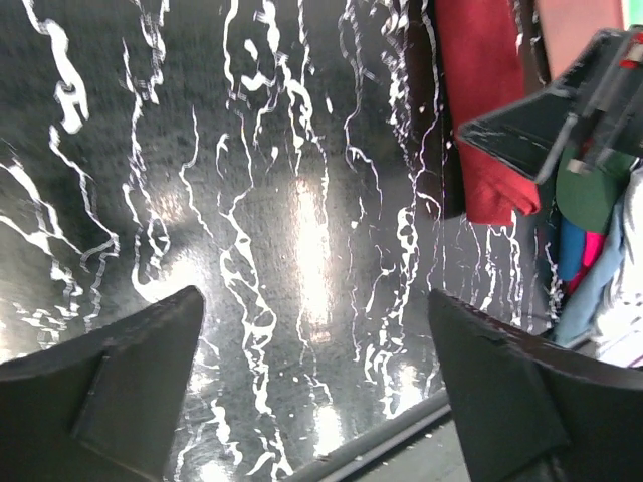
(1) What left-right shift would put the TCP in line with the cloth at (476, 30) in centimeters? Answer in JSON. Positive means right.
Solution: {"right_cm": 12.9}
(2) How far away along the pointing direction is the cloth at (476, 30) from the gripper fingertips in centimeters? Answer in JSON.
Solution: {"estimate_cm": 26.7}
